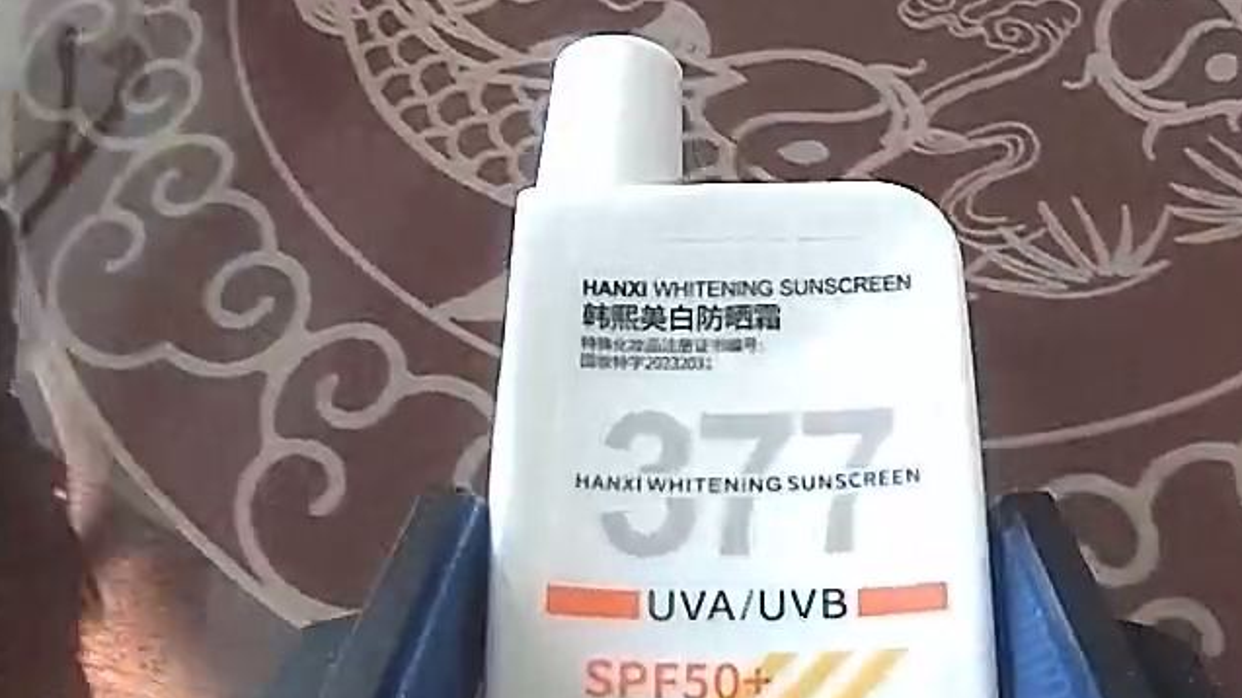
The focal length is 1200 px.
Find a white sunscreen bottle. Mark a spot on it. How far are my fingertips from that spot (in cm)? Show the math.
Where the fingertips would meet: pixel (735, 542), depth ≈ 12.9 cm
White sunscreen bottle: pixel (734, 572), depth ≈ 10.5 cm
Forward = object depth − fingertip depth = 10.5 − 12.9 = -2.4 cm
Right of the fingertips ≈ 0.0 cm
Down from the fingertips ≈ -0.4 cm
Distance = √(forward² + right² + down²) = √((-2.4)² + 0.0² + (-0.4)²) = 2.4 cm
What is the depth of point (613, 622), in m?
0.10
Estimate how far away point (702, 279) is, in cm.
11.9
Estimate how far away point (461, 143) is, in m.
0.20
